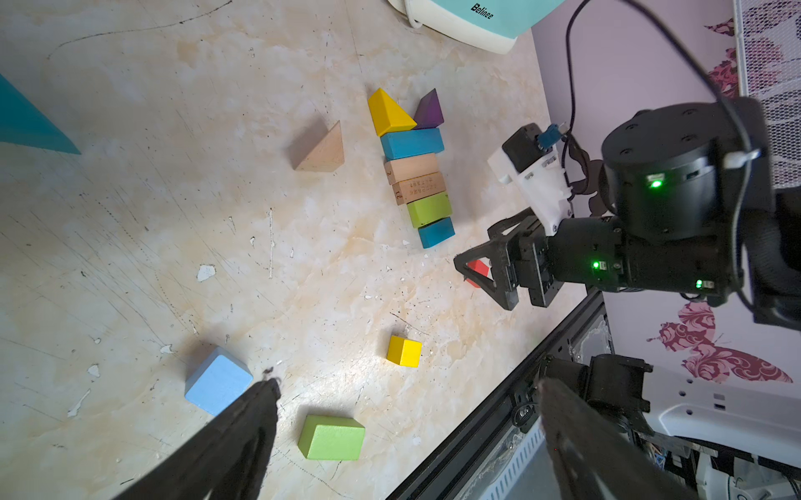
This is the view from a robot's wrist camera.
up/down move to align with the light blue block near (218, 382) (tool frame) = down by 8.1 centimetres
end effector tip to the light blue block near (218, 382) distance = 16.5 centimetres
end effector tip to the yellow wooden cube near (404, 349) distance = 20.6 centimetres
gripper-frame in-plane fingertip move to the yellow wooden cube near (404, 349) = right by 0.2 centimetres and down by 14.1 centimetres
